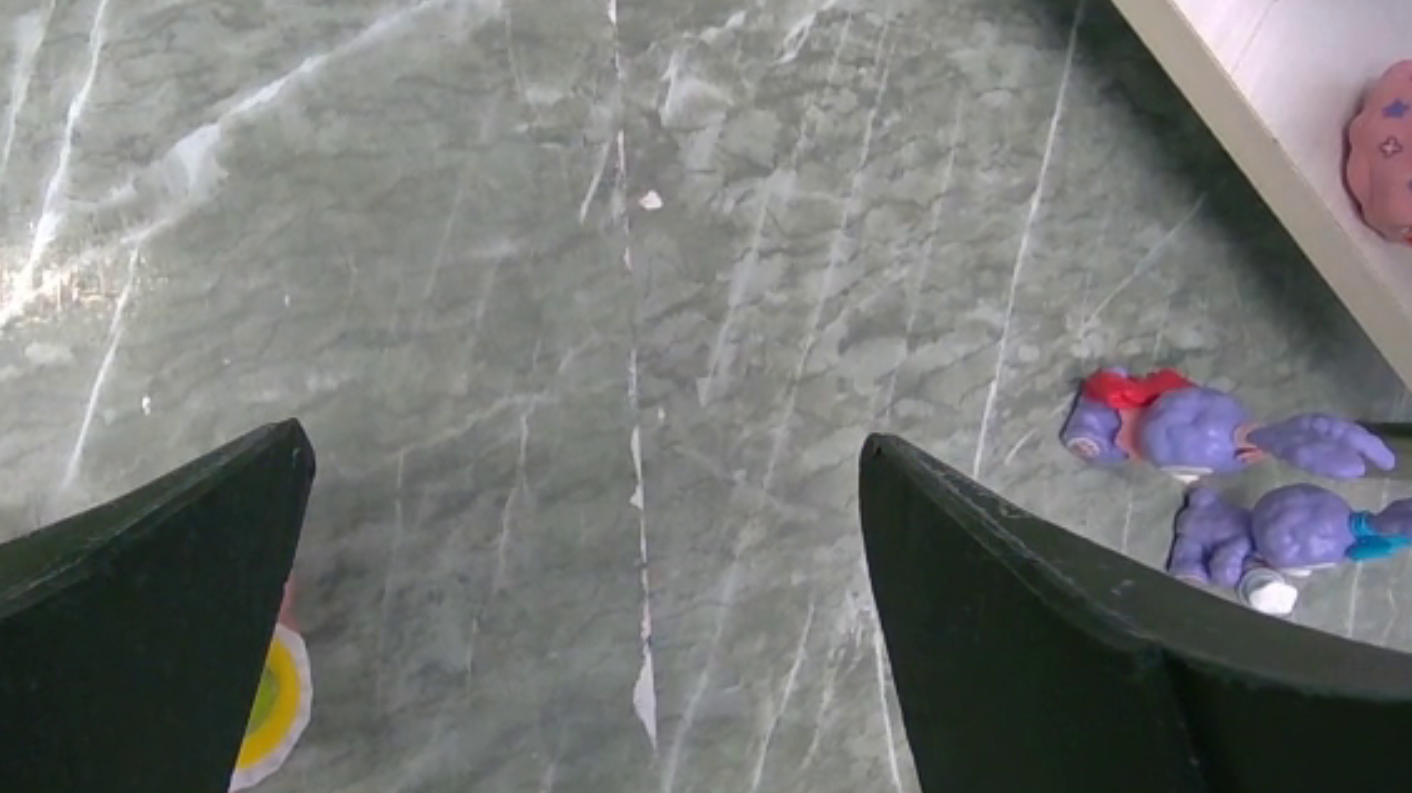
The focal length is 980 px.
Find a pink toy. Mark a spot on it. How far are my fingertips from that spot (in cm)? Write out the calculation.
Where the fingertips would meet: pixel (578, 450), depth ~ 14.9 cm
Pink toy: pixel (1385, 128), depth ~ 29.9 cm
Forward = object depth - fingertip depth = 29.9 - 14.9 = 15.0 cm
Right of the fingertips ~ 24.3 cm
Down from the fingertips ~ -8.1 cm
Total distance = sqrt(forward**2 + right**2 + down**2) = sqrt(15.0**2 + 24.3**2 + (-8.1)**2) = 29.7 cm
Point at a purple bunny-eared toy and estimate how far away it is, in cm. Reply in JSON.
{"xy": [1190, 429], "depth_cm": 30.8}
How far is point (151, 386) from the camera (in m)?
0.228
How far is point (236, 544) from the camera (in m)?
0.123
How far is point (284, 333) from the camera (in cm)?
24.1
